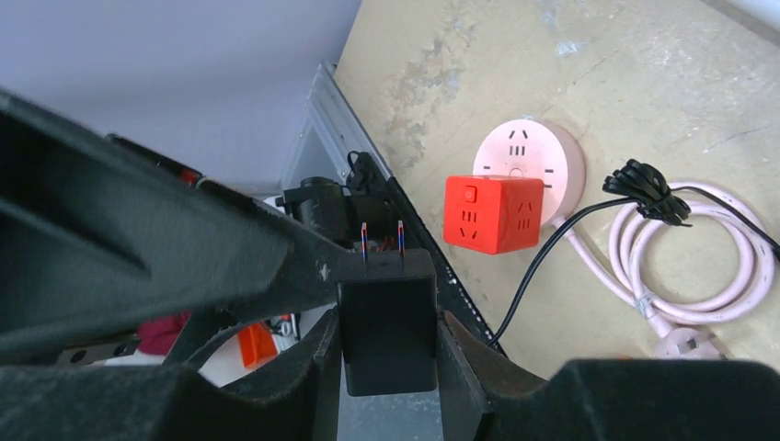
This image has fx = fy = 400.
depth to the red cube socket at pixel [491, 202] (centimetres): 31.1
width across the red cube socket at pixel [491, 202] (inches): 3.2
